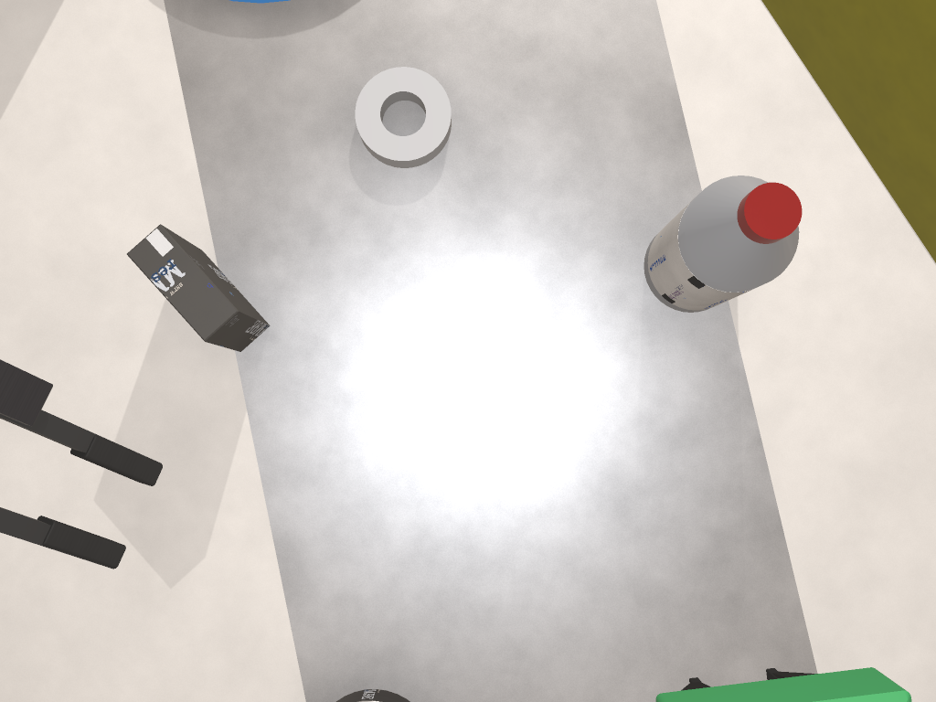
> From this vantage point, how far off is point (207, 321) (mm)? Number only.
573
> distance camera the box at (197, 290)
Answer in mm. Number only.
574
> How far is point (713, 231) to the box at (197, 290) (mm)? Number only.
306
> For point (541, 126) and point (713, 231), how much farther from the camera is the first (mm)? Number only.
153
> Give the depth of the bottle at (724, 243) relative to the camera. Answer in mm. Number only.
520
